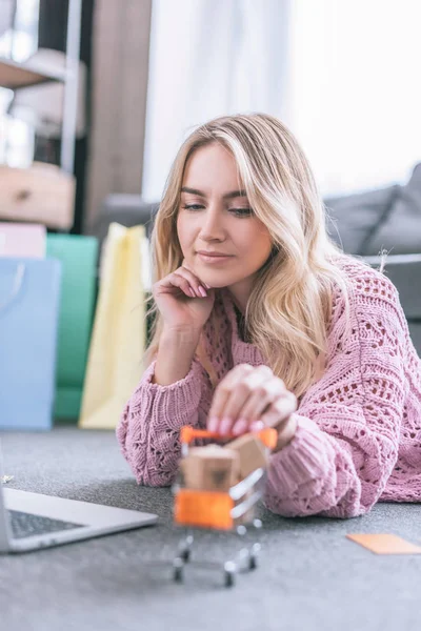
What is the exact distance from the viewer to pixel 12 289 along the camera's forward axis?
2143 millimetres

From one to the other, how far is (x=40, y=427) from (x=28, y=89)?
130 cm

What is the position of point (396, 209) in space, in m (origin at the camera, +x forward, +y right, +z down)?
(2.21, 0.54, -0.31)

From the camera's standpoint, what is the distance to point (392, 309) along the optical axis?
1.08 m

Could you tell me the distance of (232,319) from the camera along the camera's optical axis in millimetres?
1242

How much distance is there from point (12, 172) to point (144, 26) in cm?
102

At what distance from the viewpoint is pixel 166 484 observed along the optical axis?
119 cm

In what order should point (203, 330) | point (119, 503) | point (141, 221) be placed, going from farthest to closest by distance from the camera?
point (141, 221), point (203, 330), point (119, 503)

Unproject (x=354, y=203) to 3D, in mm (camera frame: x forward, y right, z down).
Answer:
(2303, 438, -342)

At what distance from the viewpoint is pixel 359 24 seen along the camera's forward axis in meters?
2.57

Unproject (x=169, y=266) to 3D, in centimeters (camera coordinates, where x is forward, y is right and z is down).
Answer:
(124, -7, -8)

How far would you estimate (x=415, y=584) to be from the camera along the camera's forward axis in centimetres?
70

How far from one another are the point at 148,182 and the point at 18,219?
2.50ft

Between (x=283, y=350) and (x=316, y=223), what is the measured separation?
20 cm

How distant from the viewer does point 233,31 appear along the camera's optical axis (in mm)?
2955

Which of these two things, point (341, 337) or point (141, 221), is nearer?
point (341, 337)

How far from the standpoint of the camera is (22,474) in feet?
4.14

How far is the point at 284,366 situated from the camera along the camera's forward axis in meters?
1.12

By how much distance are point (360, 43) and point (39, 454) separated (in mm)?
1809

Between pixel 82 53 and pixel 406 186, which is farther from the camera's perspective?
pixel 82 53

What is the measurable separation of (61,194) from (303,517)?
5.94 feet

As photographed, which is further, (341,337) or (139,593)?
(341,337)

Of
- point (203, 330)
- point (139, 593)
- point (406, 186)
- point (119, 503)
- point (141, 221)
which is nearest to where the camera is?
point (139, 593)
